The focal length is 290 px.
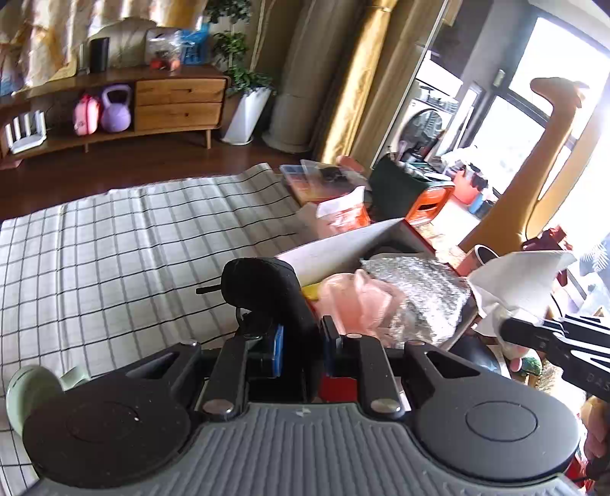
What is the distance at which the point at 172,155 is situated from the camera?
58.55 inches

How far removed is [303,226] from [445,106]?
2100 millimetres

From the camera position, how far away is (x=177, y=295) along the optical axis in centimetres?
38.1

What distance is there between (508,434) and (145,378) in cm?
9.5

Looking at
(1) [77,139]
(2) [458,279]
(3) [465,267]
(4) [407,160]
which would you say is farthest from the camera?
(1) [77,139]

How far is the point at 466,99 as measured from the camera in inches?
80.27

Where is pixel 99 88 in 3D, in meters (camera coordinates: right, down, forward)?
(-1.073, -0.875, 1.031)

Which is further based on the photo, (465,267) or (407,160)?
(407,160)

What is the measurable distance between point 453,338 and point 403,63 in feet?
5.47

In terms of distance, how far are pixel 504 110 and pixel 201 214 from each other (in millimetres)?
3093

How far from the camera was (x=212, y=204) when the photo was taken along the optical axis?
53.5 cm

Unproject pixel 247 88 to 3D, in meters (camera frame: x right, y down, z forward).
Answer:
(-0.311, -0.948, 1.419)

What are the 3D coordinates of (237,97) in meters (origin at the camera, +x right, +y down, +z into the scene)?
(-0.378, -0.914, 1.461)

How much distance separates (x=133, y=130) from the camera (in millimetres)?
1267

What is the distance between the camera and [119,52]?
1.11m

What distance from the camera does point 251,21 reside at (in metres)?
1.24

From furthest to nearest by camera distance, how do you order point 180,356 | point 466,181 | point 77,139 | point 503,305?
point 466,181
point 77,139
point 503,305
point 180,356

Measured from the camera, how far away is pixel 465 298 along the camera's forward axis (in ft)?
1.17

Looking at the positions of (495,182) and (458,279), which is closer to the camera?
(458,279)

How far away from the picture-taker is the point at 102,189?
1.15 meters

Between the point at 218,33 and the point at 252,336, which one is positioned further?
the point at 218,33

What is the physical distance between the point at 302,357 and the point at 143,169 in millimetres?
1557

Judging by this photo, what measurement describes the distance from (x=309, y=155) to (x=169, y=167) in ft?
3.02
